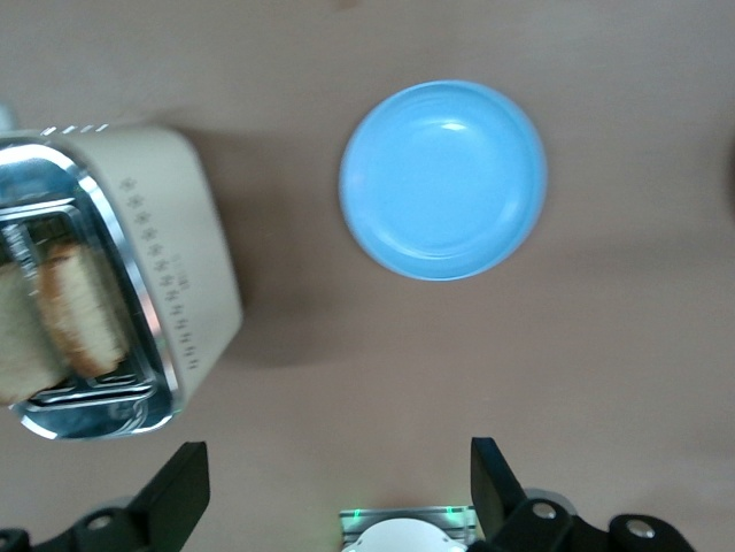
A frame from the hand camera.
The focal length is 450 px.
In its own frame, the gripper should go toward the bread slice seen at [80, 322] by 19.0 centimetres to the left and 2.1 centimetres up.
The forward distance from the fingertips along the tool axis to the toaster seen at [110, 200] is 15.6 centimetres.
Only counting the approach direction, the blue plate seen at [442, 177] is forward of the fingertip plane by 30.6 centimetres.
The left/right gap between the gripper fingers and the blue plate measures 8.3 centimetres to the right.
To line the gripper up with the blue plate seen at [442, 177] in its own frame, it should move 8.3 centimetres to the right and 14.2 centimetres up.
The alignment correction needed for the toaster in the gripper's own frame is 17.3 centimetres to the left and 10.5 centimetres up.
